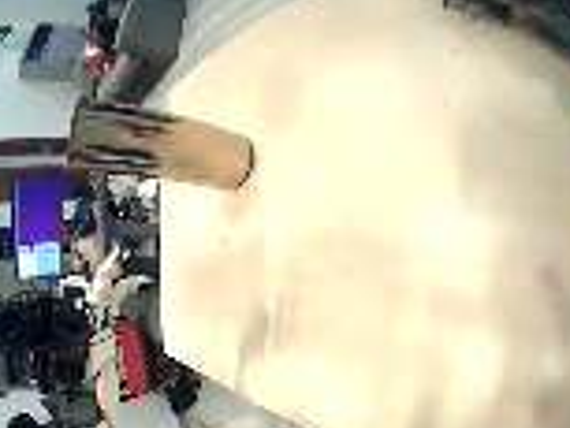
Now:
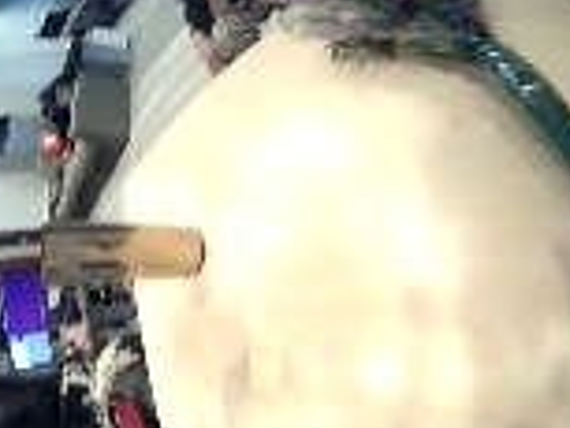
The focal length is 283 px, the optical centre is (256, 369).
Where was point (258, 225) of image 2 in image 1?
[324, 145]
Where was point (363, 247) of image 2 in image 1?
[443, 191]
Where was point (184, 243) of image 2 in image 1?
[231, 150]
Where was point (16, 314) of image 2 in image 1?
[30, 224]
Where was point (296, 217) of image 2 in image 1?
[370, 144]
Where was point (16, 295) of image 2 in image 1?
[32, 206]
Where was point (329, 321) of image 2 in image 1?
[387, 263]
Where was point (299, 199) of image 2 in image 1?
[378, 126]
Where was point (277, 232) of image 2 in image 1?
[345, 156]
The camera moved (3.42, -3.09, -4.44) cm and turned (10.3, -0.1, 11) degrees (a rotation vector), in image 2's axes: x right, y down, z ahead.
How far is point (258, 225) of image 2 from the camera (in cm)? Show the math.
Match in image 1: (324, 145)
Lens distortion: too large to triangulate
Depth ~ 40.5 cm
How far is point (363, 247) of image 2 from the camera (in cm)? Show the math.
Match in image 1: (443, 191)
Lens distortion: too large to triangulate
Depth ~ 30.3 cm
